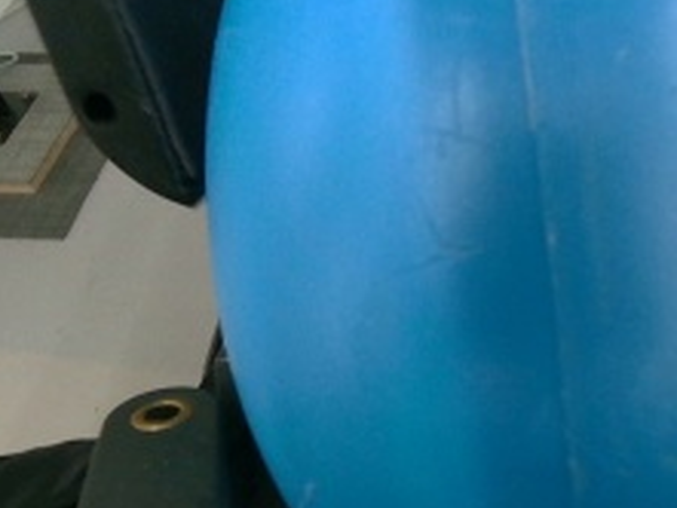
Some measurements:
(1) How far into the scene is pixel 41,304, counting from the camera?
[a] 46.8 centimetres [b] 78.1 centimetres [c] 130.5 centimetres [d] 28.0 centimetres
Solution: [c]
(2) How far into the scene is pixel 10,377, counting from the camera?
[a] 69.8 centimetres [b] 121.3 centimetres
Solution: [b]
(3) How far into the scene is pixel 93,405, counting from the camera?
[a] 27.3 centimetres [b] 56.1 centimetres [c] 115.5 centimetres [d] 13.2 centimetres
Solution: [c]
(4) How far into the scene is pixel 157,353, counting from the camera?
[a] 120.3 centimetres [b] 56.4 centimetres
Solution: [a]
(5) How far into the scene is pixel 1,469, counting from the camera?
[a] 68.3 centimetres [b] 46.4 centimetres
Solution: [b]
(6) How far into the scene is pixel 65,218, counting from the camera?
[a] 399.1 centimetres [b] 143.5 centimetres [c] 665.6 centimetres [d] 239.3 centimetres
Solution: [b]
